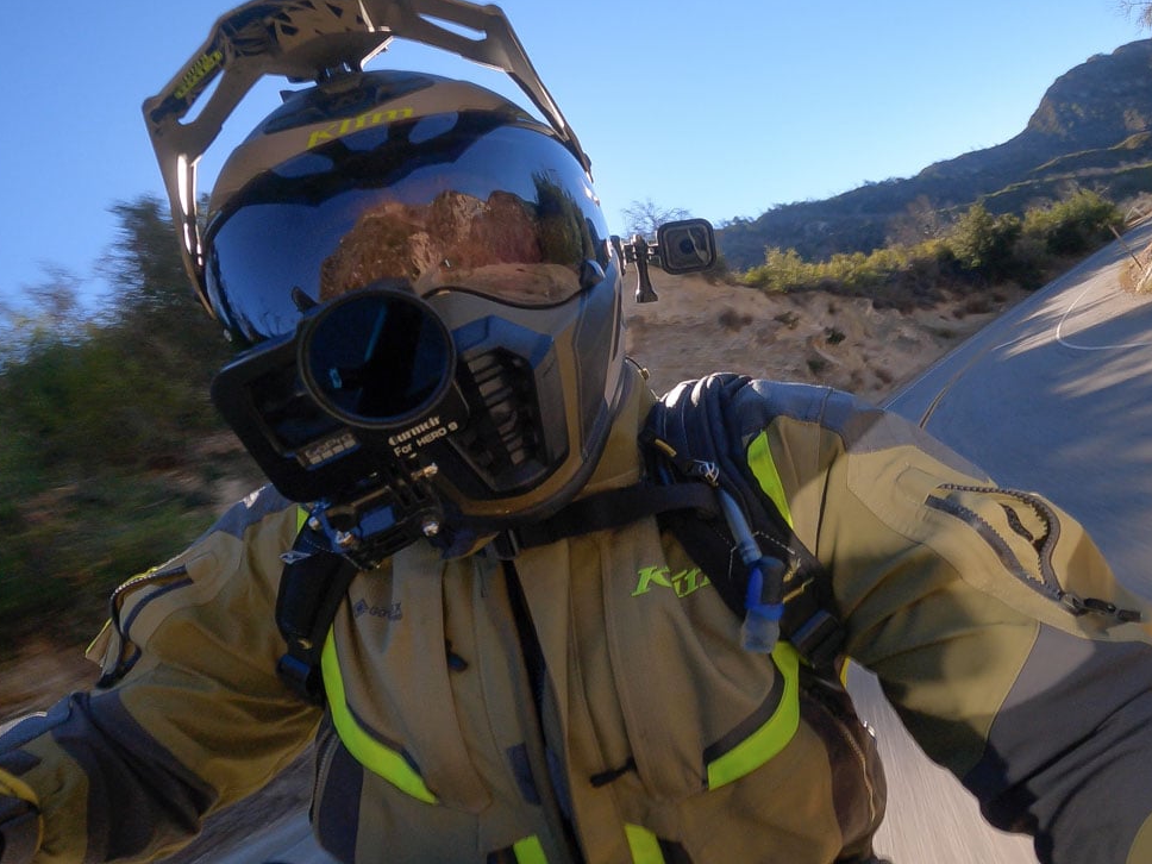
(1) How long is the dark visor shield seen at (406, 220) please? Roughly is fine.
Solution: Approximately 23 centimeters
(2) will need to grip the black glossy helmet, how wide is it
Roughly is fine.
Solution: Approximately 26 centimeters
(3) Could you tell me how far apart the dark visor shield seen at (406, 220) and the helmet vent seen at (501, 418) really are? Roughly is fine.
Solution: Approximately 13 centimeters
